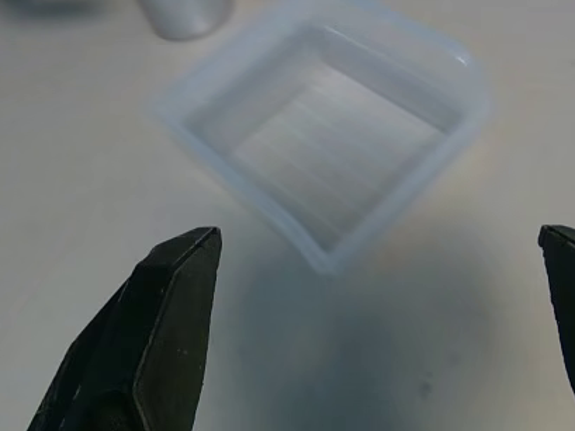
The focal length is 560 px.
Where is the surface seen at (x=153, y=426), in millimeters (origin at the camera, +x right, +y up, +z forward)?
(-20, -32, 86)

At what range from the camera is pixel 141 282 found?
10.1 cm

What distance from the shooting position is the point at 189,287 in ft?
0.352

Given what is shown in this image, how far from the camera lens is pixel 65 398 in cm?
8.0

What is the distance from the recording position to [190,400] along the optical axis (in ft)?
0.341

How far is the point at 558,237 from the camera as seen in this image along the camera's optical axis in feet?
0.363

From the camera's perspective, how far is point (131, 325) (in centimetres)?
9.2

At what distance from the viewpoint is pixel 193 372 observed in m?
0.107

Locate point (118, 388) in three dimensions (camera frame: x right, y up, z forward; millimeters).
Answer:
(-24, -24, 80)

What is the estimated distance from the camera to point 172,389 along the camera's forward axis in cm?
9.5

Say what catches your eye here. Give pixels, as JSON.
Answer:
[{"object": "box", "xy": [325, 138]}]
